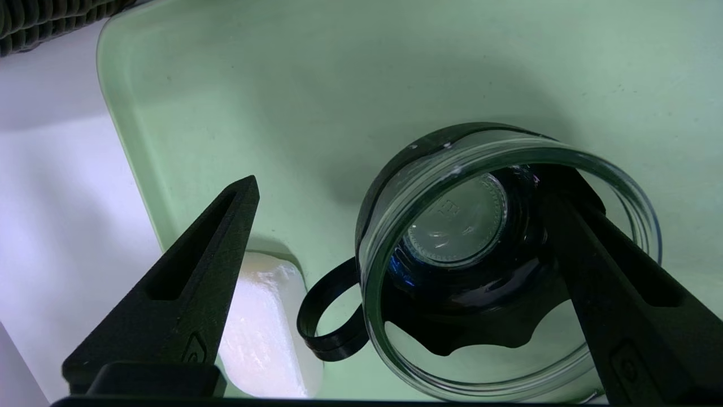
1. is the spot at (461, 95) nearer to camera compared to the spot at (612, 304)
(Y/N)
N
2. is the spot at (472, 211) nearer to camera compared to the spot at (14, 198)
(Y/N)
Y
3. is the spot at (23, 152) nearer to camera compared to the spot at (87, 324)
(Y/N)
Y
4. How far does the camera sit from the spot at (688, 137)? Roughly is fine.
111 mm
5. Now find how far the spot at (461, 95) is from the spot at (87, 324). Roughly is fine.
414 mm
